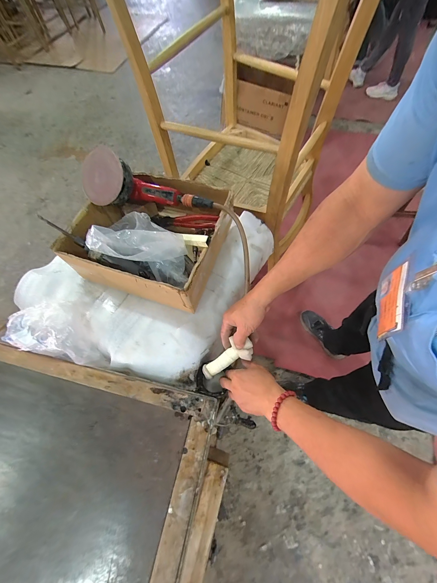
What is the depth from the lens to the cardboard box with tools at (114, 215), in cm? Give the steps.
Edges: (53, 243), (203, 291)
True size across the view ≈ 36.9 cm
Apparent size = √((203 − 53)² + (291 − 243)²) = 157 px
Focal length ≈ 230 px
Distance from the camera = focal length × true size ÷ apparent size = 230 × 36.9 ÷ 157 = 54.1 cm
